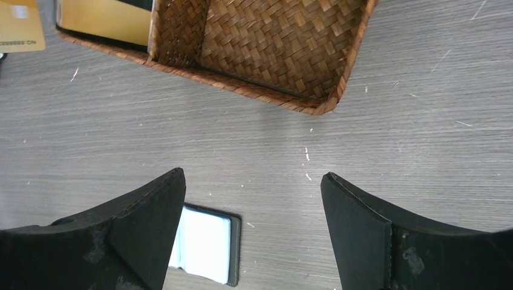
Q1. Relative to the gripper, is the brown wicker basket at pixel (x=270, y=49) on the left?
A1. No.

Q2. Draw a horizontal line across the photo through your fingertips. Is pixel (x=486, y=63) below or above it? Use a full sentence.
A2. In the photo, pixel (x=486, y=63) is above the fingertips.

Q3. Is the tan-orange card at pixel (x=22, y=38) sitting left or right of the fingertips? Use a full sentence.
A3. The tan-orange card at pixel (x=22, y=38) is positioned to the gripper's left.

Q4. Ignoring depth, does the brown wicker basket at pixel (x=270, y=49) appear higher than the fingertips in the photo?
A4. Yes.

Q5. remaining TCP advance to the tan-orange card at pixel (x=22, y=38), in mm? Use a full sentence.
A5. The fingertips would draw even with the tan-orange card at pixel (x=22, y=38) after a forward move of 99 mm.

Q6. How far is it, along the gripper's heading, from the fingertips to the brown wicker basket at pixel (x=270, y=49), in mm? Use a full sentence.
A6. In the pointing direction, the distance still to close between the jaws and the brown wicker basket at pixel (x=270, y=49) is 154 mm.

